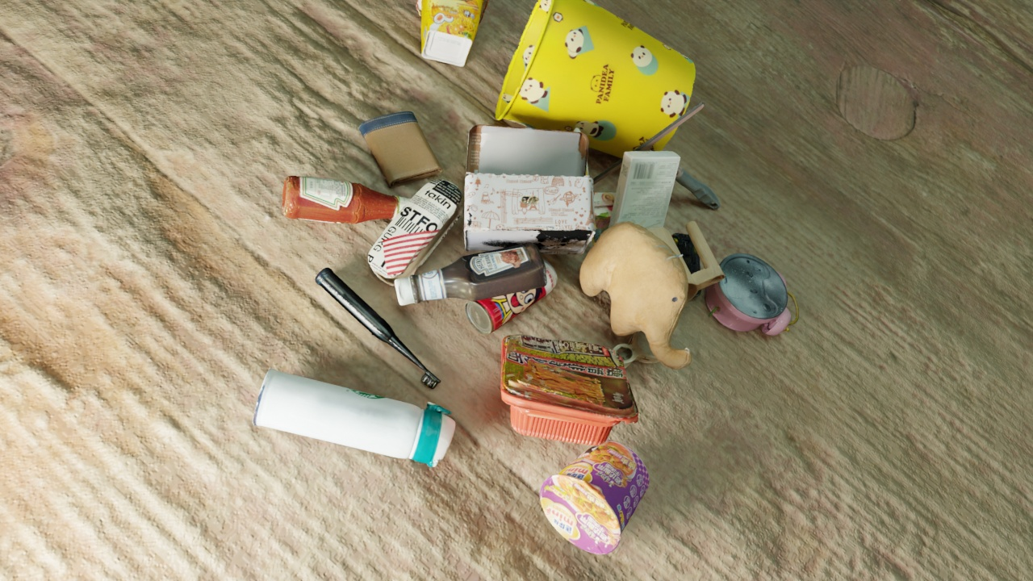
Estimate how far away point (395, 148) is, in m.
1.10
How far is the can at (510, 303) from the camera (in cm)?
101.9
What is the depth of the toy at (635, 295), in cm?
101.3
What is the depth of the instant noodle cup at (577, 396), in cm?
91.5
